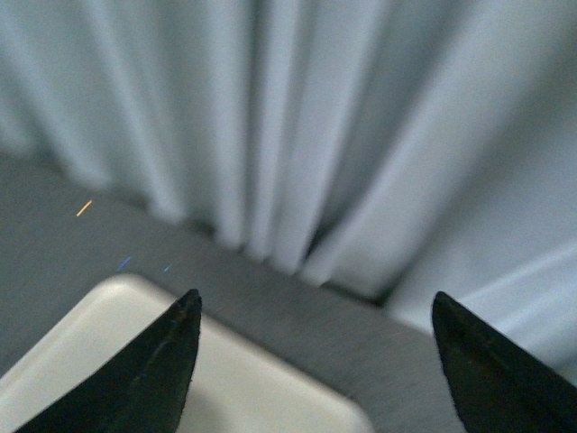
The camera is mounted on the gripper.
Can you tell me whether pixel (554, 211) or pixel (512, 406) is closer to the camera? pixel (512, 406)
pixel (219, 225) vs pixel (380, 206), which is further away pixel (219, 225)
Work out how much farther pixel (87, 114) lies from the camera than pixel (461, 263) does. roughly 10.6 centimeters
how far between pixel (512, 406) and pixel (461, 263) roughly 23.7 centimeters
